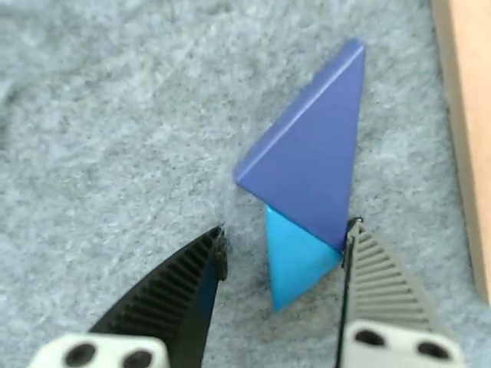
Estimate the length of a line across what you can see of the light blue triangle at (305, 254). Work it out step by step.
Physical size ≈ 2.3 cm
Edges: (267, 258), (339, 252)
Size in the image = √((339 - 267)² + (258 - 252)²) = 72 px
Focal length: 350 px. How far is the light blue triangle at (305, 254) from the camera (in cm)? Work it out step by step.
Distance = focal length · physical size / size in the image = 350 · 2.3 / 72 = 11.2 cm
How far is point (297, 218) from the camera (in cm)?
10.3
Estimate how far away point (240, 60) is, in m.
0.09
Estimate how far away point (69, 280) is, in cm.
12.4
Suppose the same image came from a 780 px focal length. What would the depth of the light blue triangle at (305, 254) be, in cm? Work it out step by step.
Distance = focal length · physical size / size in the image = 780 · 2.3 / 72 = 24.9 cm
